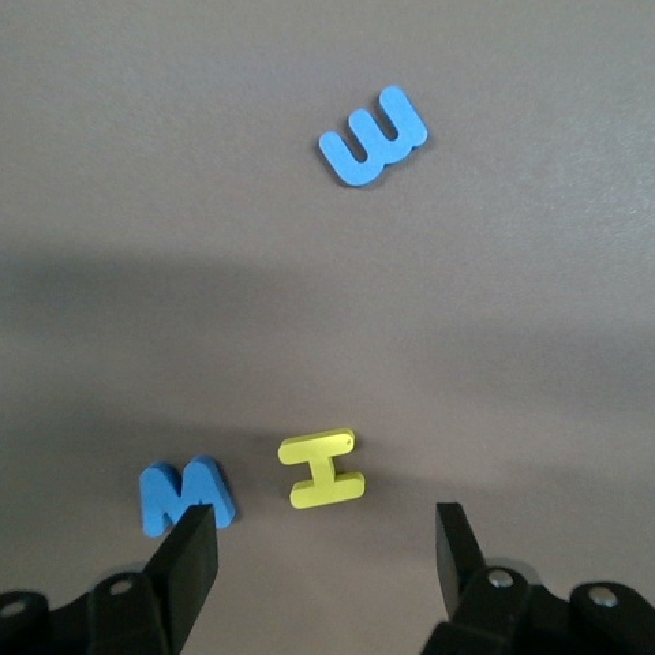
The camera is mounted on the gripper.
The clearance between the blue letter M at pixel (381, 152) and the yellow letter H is 9.6 cm.
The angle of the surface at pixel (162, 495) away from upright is 88 degrees.
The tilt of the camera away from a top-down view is 11 degrees.
